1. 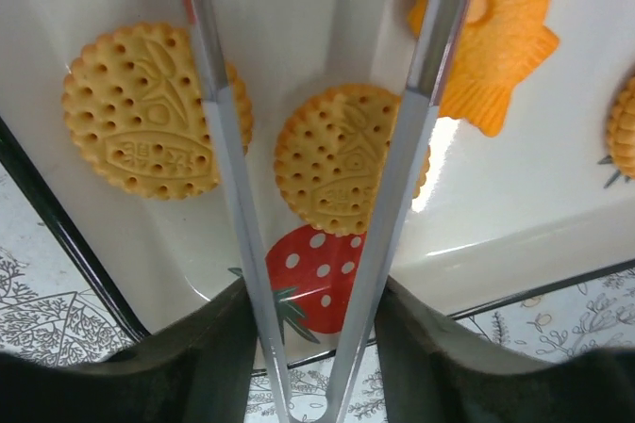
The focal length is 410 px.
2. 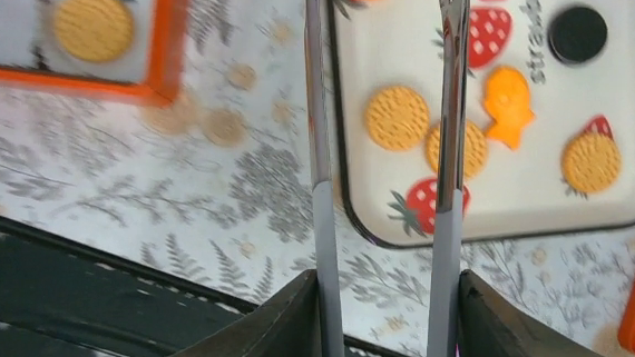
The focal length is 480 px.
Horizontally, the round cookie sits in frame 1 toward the left.
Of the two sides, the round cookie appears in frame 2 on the right.
